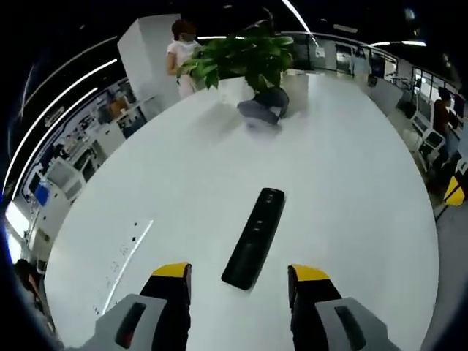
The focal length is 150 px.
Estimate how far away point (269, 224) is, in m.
0.209
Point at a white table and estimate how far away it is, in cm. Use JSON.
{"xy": [351, 183], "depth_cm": 23.4}
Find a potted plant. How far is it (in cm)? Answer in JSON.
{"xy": [245, 58], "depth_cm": 31.8}
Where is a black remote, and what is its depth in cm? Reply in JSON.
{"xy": [254, 238], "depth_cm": 19.8}
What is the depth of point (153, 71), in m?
1.629
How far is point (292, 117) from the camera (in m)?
0.415
